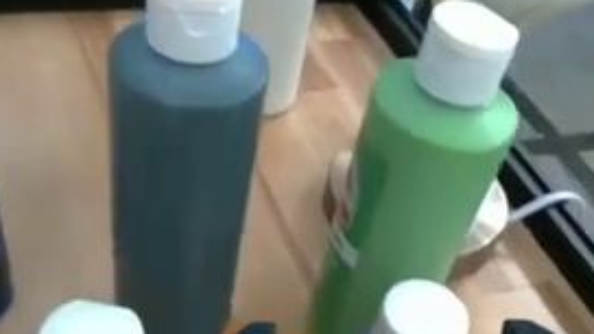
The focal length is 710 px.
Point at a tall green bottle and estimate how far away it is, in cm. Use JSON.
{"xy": [440, 114], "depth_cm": 22.0}
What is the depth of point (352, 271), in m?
0.265
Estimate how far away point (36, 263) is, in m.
0.320
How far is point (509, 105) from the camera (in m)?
0.235
